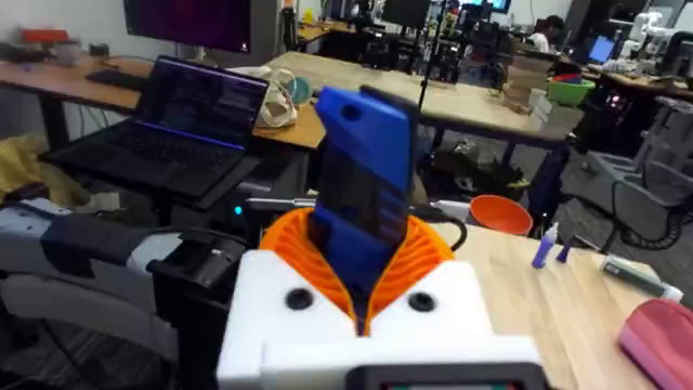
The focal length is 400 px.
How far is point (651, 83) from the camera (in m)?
3.48
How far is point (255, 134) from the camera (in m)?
1.25
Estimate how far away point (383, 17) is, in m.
4.00
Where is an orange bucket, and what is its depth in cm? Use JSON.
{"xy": [499, 212], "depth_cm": 96.0}
